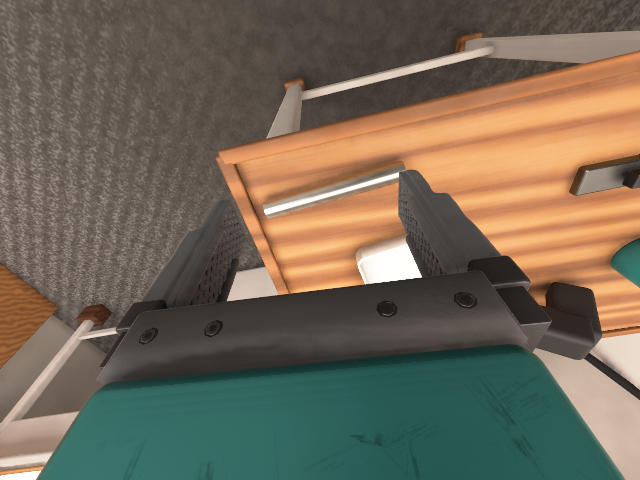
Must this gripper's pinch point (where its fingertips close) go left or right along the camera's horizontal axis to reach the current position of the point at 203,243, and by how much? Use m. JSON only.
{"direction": "left", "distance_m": 0.050}

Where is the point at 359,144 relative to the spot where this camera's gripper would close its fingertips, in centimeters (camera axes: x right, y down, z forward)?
(4.4, -8.1, 12.0)

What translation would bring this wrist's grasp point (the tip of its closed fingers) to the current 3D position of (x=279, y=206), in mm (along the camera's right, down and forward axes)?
(-43, -18, 137)

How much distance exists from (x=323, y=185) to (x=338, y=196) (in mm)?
21

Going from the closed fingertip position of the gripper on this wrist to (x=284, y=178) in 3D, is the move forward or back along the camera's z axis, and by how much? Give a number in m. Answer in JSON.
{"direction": "forward", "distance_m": 0.139}

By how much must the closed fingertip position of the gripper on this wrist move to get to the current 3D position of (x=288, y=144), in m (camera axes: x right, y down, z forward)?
(-0.030, -0.077, 0.109)

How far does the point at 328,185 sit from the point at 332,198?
1.5 cm

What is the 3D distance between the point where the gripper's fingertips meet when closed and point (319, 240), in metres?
0.195

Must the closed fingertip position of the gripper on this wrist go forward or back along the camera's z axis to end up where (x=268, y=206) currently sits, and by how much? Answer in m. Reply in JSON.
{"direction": "forward", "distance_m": 0.139}

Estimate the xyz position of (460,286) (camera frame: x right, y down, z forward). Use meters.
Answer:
(0.034, 0.011, 0.062)

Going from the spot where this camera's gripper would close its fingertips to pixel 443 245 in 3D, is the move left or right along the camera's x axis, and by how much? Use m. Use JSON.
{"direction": "right", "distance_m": 0.045}

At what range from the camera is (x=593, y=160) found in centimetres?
29.4

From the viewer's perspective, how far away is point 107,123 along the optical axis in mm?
1020

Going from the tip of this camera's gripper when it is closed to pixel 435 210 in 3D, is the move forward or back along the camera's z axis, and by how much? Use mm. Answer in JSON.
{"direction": "back", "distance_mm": 48}

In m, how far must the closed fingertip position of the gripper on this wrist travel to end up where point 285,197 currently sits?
0.146

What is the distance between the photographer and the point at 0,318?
136.6cm

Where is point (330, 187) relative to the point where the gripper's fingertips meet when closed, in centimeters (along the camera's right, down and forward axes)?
(1.4, -3.8, 12.9)

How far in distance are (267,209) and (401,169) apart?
0.152 m

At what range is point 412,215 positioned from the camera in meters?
0.121

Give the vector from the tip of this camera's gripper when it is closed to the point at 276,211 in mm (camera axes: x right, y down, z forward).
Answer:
(-47, -13, 140)
